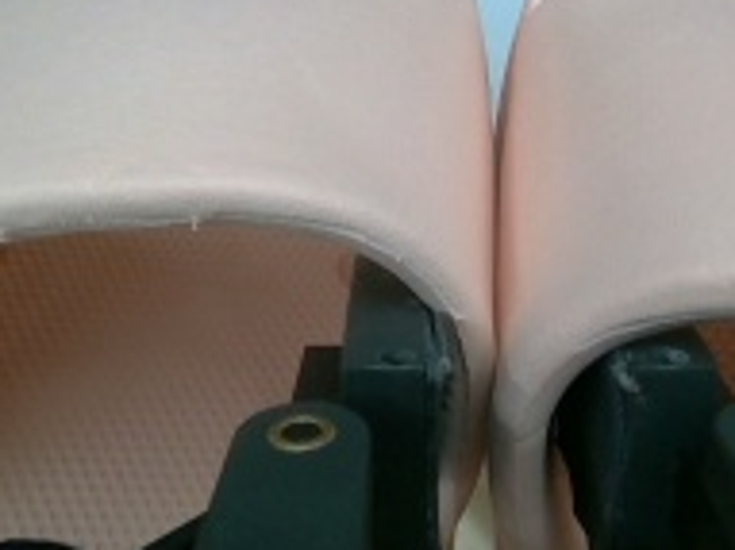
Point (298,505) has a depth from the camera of 0.063 m.
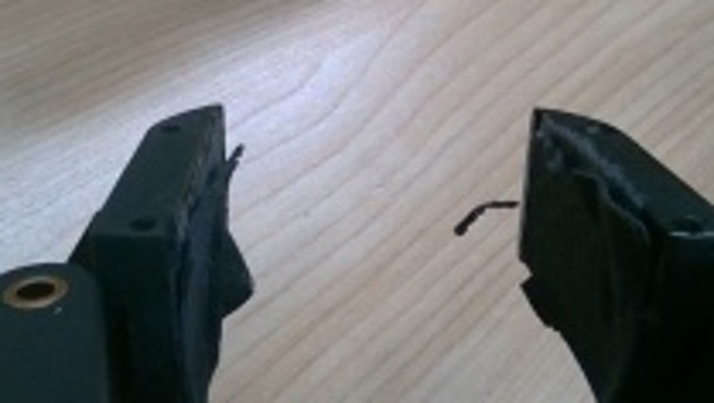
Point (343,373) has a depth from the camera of 0.168 m.
